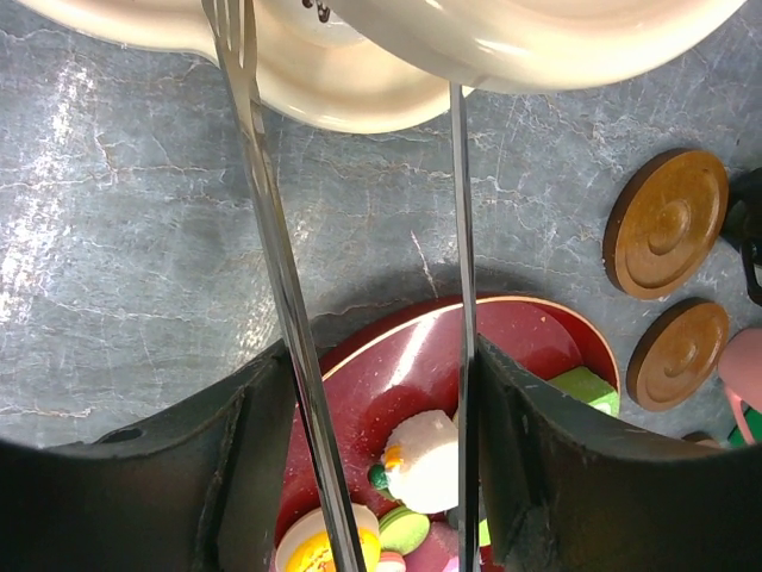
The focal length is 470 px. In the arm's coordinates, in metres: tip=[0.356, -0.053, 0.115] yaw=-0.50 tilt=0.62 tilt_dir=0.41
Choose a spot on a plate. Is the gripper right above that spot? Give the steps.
Plate: pixel (324, 76)
Where the gripper would land: (301, 255)
Gap right in the image ≈ 0.012 m
Gap up in the image ≈ 0.083 m
Image right, in the arm's axes = (cos(yaw), sin(yaw)) = (cos(-0.50), sin(-0.50)) = (0.878, -0.479)
Image up, in the arm's axes = (-sin(yaw), cos(yaw)) = (0.479, 0.878)
Move = gap right × image right + gap up × image up = 0.012 × (0.878, -0.479) + 0.083 × (0.479, 0.878) = (0.050, 0.067) m
Goal = tip + move = (0.356, -0.053) + (0.050, 0.067) = (0.406, 0.014) m
Distance to move = √(0.050² + 0.067²) = 0.084 m
Lined up (within 0.02 m)? 0.084 ≥ 0.02, so no
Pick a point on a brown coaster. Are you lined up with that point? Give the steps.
Brown coaster: pixel (668, 213)
Where the gripper would land: (301, 255)
Gap right in the image ≈ 0.262 m
Gap up in the image ≈ -0.002 m
Image right, in the arm's axes = (cos(yaw), sin(yaw)) = (cos(-0.50), sin(-0.50)) = (0.878, -0.479)
Image up, in the arm's axes = (-sin(yaw), cos(yaw)) = (0.479, 0.878)
Move = gap right × image right + gap up × image up = 0.262 × (0.878, -0.479) + (-0.002) × (0.479, 0.878) = (0.229, -0.127) m
Goal = tip + move = (0.356, -0.053) + (0.229, -0.127) = (0.585, -0.180) m
Distance to move = √(0.229² + (-0.127)²) = 0.262 m
Lined up (within 0.02 m)? 0.262 ≥ 0.02, so no
